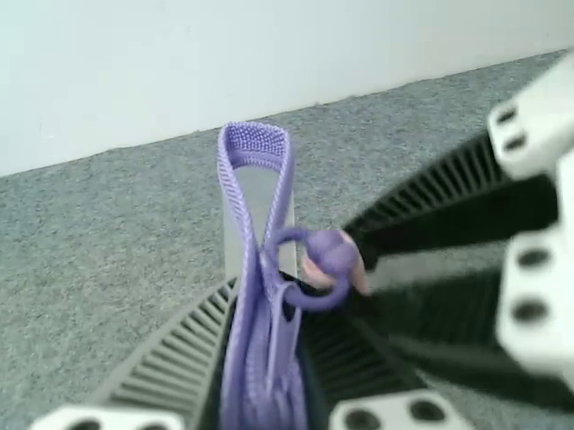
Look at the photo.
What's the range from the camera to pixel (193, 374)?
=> 3.3 in
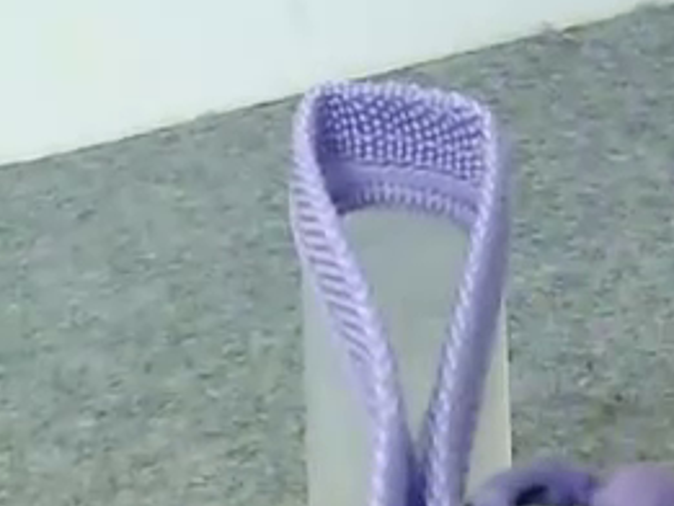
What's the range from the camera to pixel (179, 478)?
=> 15.3 in
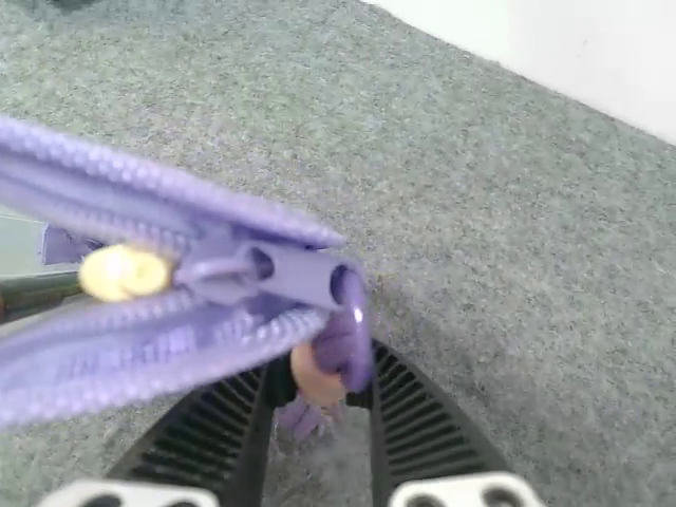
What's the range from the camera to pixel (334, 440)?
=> 8.7 in
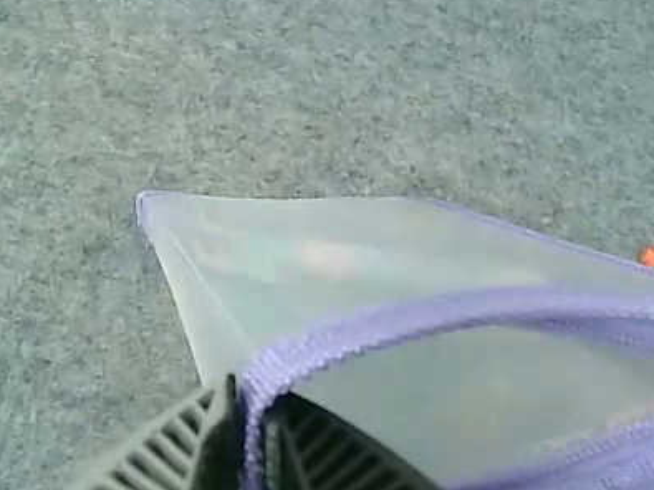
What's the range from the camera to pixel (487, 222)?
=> 13.9 in
